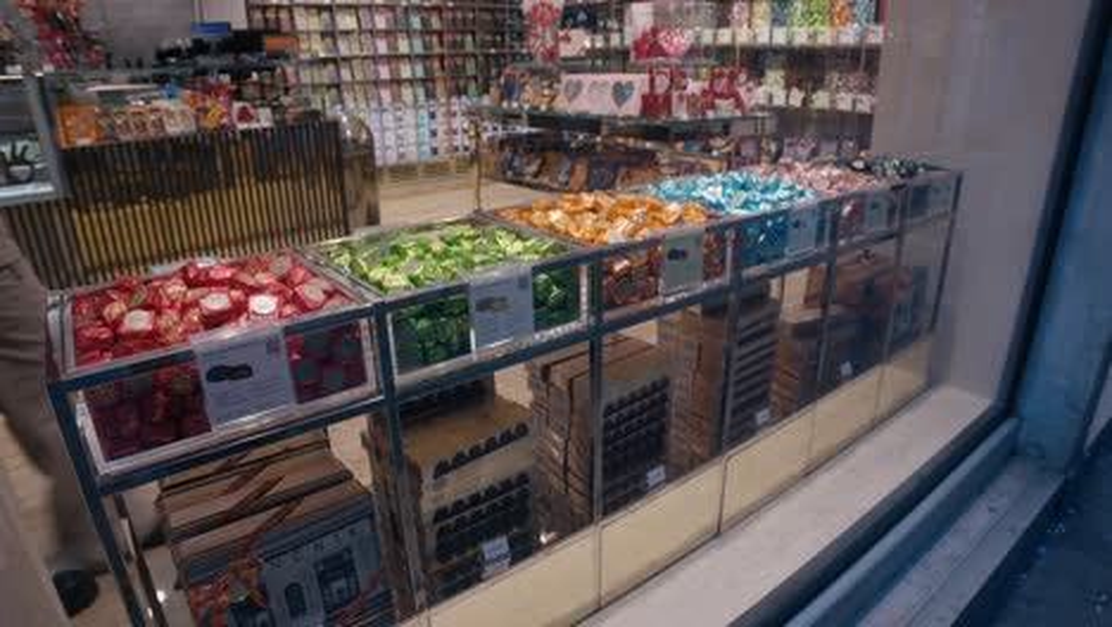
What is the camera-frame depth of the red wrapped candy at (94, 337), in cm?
110.4
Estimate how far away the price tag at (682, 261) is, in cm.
164.7
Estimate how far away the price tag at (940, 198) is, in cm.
238.9
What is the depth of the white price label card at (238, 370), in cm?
109.9
